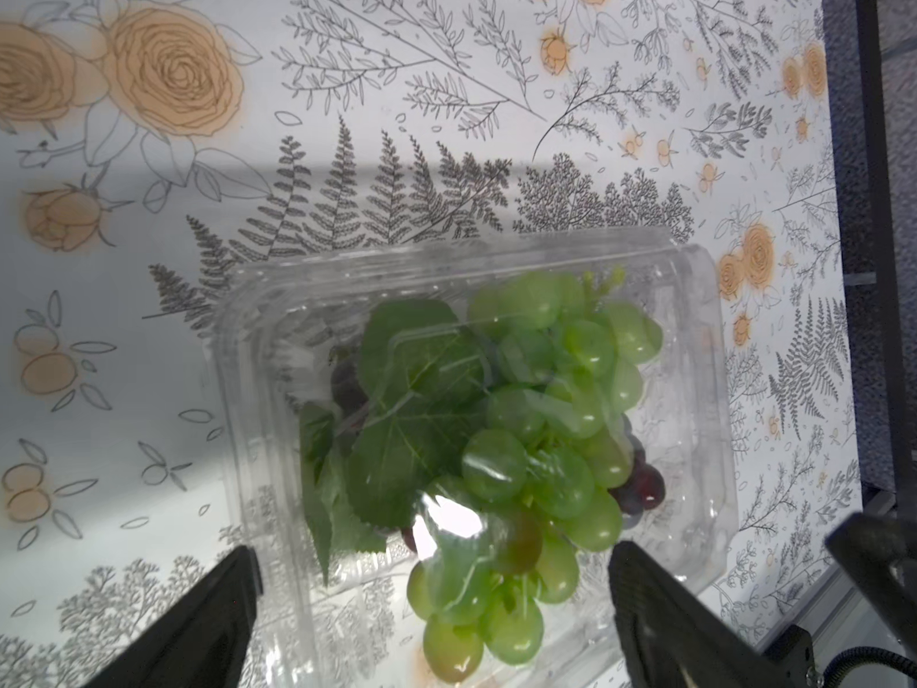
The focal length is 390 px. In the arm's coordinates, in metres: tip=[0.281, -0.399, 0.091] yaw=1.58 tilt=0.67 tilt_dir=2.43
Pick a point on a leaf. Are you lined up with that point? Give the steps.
Leaf: pixel (109, 127)
Spot straight below the gripper: (348, 474)
Gap right in the picture ≈ -0.077 m
Gap up in the picture ≈ 0.114 m
Picture right, in the arm's axes = (cos(yaw), sin(yaw)) = (cos(1.58), sin(1.58)) = (-0.009, 1.000)
Picture up, in the arm's axes = (-sin(yaw), cos(yaw)) = (-1.000, -0.009)
Move = gap right × picture right + gap up × picture up = -0.077 × (-0.009, 1.000) + 0.114 × (-1.000, -0.009) = (-0.113, -0.078) m
Goal = tip + move = (0.281, -0.399) + (-0.113, -0.078) = (0.168, -0.477) m
Distance to move = √((-0.113)² + (-0.078)²) = 0.137 m
Lined up (within 0.02 m)? 0.137 ≥ 0.02, so no
